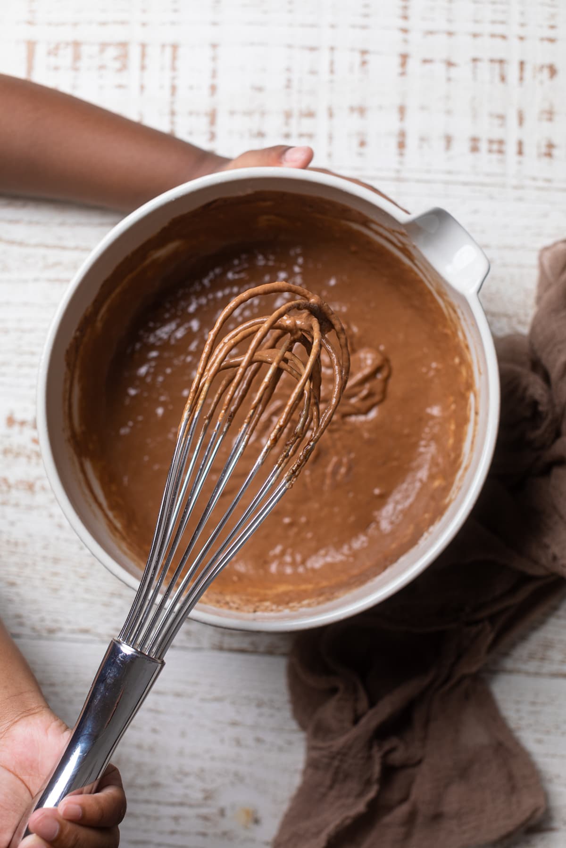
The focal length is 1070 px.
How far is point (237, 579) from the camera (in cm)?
57.0
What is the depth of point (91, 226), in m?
0.600
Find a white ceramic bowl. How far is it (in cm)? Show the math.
Position in the image: (390, 225)
Edge pixels: (41, 446), (482, 310)
Size in pixels = √((482 − 41)² + (446 − 310)²) = 461 px
True size ≈ 22.2 cm
Depth = focal length × true size / size in pixels = 1070 × 22.2 / 461 = 51.5 cm
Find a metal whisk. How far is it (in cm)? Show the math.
Position in the image: (205, 510)
Edge pixels: (14, 845), (312, 294)
Size in pixels = √((312 − 14)² + (845 − 294)²) = 626 px
True size ≈ 27.3 cm
Depth = focal length × true size / size in pixels = 1070 × 27.3 / 626 = 46.7 cm
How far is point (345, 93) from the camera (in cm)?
60.3
